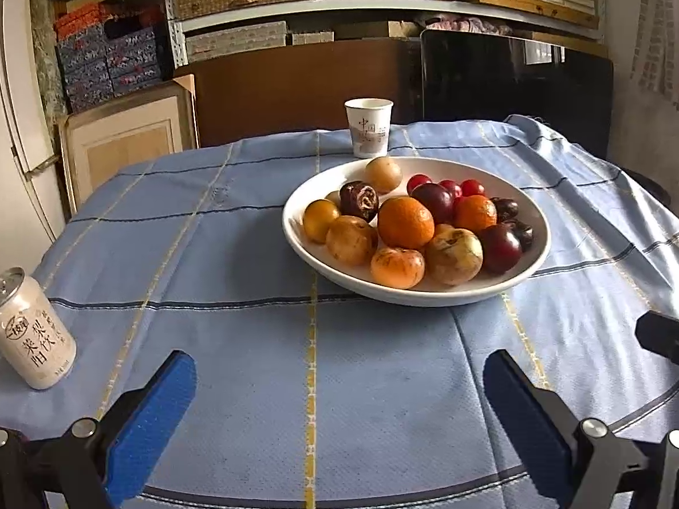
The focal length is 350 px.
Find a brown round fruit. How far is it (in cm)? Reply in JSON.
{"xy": [393, 268], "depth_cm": 25.6}
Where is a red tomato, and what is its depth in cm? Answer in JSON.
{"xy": [476, 185], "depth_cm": 36.6}
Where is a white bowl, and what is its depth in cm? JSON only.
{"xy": [428, 294], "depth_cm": 22.9}
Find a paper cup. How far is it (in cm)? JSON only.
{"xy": [367, 115], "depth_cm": 48.1}
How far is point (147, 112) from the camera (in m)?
1.123
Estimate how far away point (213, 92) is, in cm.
117.6
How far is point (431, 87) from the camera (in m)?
1.159
